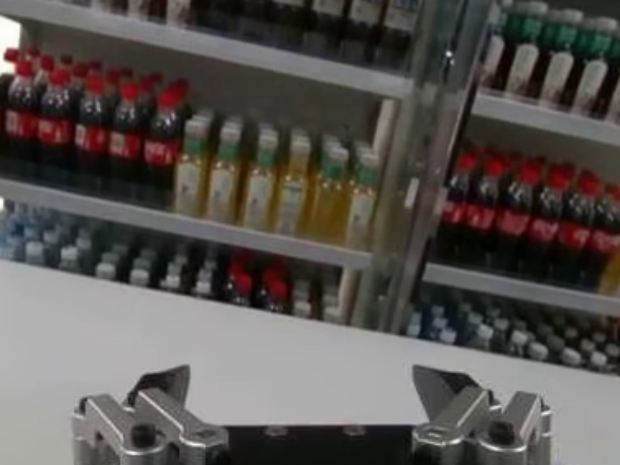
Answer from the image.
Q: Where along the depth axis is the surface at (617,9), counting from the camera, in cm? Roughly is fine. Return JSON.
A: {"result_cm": 139}
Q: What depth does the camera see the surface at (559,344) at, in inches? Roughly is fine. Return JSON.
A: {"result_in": 51}
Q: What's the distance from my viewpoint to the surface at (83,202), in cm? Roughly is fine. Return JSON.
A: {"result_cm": 108}
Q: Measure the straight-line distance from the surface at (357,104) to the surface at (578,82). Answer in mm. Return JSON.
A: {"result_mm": 506}
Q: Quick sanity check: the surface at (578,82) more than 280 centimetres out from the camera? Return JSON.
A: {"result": false}
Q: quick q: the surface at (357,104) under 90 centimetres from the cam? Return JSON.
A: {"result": false}
